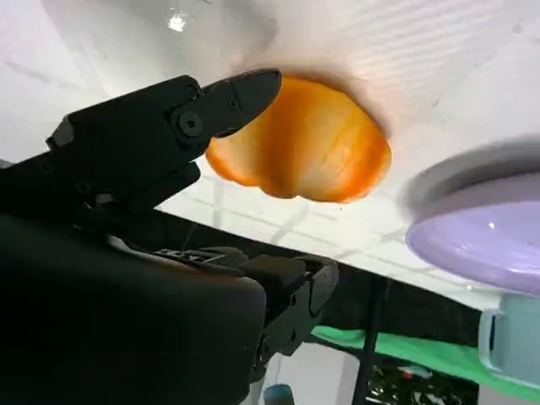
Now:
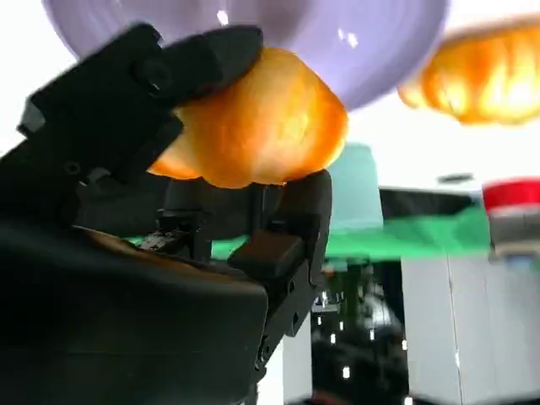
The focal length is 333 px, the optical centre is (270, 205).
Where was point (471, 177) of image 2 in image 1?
out of view
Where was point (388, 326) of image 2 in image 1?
out of view
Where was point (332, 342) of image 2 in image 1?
out of view
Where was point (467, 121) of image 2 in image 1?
out of view
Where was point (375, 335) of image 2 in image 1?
out of view
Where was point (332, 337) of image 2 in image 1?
out of view
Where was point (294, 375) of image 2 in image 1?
out of view
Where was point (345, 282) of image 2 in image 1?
[402, 380]
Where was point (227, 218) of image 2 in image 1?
[345, 305]
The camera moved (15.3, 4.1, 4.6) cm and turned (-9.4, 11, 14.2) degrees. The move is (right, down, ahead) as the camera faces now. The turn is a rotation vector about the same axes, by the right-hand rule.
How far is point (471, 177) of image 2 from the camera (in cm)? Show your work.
Match in image 1: out of view, so can't triangulate
Estimated depth ~ 52.0 cm
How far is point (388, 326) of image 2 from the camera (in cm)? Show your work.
Match in image 1: out of view, so can't triangulate
Estimated depth ~ 419.4 cm
